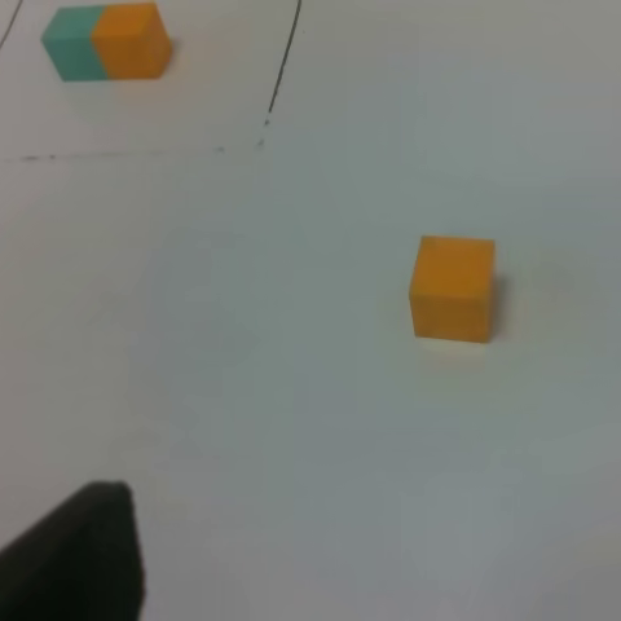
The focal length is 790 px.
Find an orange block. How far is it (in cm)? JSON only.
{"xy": [452, 283], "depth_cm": 39.6}
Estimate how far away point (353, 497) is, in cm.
37.3
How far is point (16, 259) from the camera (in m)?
0.493
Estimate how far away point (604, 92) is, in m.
0.538
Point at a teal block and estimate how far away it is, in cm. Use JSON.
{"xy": [67, 38], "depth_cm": 57.3}
